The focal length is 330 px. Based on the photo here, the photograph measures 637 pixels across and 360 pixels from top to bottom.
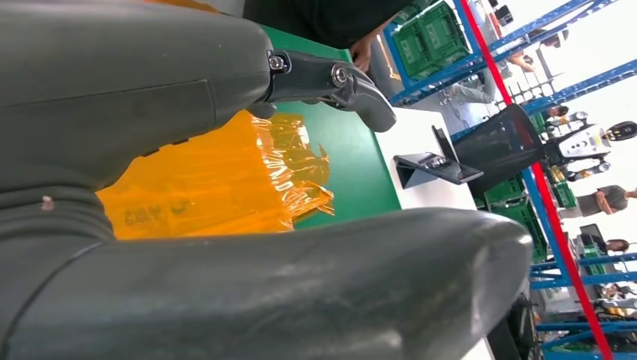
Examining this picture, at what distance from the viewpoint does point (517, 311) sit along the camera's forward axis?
86.4 cm
